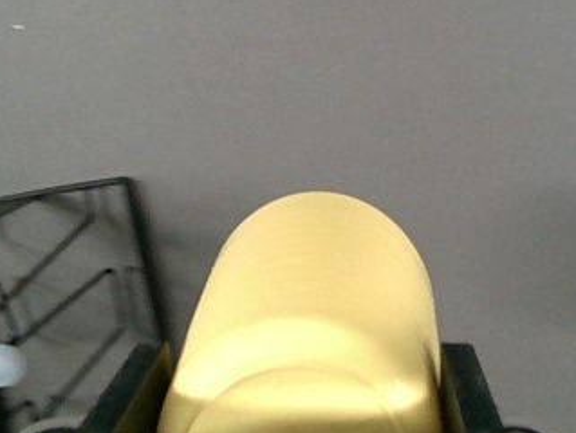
Is the surface at (x=376, y=127) at less than 60 centimetres from the camera? Reply YES or NO.
YES

Give me the range from the camera to the surface at (x=492, y=170). Answer in cm.
41.0

Estimate depth: the surface at (x=235, y=49). Answer in cm.
41.8

What's the camera's distance to the surface at (x=210, y=55) in cm?
42.2

